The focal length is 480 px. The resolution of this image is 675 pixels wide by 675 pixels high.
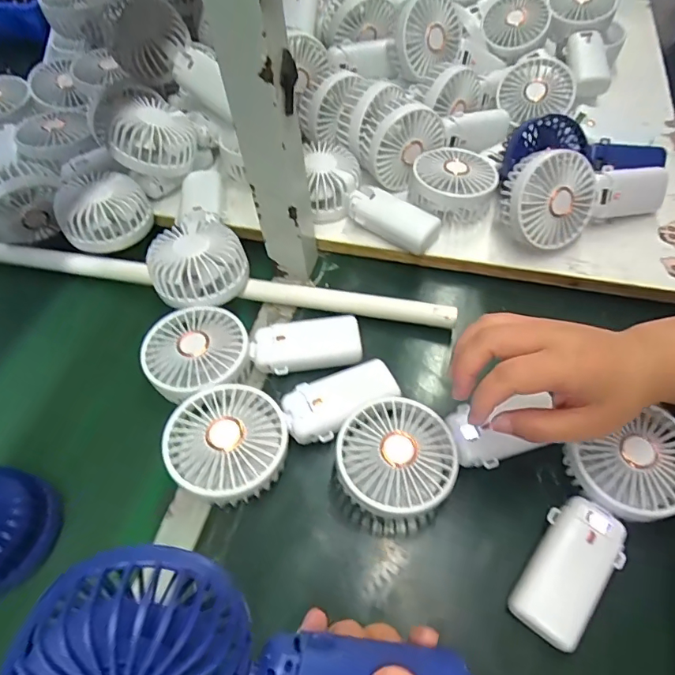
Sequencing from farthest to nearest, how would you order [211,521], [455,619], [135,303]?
[135,303]
[211,521]
[455,619]

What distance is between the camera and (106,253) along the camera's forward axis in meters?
0.496

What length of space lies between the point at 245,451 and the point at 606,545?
0.258 m

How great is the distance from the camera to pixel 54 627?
6.64 inches

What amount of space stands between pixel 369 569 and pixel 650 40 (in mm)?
952

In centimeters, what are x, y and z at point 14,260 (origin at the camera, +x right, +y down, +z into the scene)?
(-33.5, -7.9, 52.1)

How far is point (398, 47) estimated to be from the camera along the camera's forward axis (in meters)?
0.533

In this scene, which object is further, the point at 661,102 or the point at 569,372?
the point at 661,102

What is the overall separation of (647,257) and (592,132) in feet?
0.561

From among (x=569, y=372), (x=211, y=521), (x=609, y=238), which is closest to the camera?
(x=569, y=372)

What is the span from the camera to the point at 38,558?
35.4 cm

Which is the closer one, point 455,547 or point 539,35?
point 455,547

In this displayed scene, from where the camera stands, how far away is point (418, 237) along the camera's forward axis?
1.538 ft

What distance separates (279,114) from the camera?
0.348m

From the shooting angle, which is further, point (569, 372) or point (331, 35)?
point (331, 35)

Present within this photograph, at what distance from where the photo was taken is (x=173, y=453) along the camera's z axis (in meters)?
0.345

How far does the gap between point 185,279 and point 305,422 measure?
169mm

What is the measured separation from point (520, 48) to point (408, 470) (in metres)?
0.569

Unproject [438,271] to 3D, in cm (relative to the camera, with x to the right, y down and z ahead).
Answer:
(10.6, -6.7, 49.0)

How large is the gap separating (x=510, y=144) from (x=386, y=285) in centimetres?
18.9

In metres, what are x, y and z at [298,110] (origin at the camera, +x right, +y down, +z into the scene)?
(-0.042, -0.250, 0.539)

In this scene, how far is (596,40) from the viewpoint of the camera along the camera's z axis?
0.597 metres

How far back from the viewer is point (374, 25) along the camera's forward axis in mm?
551
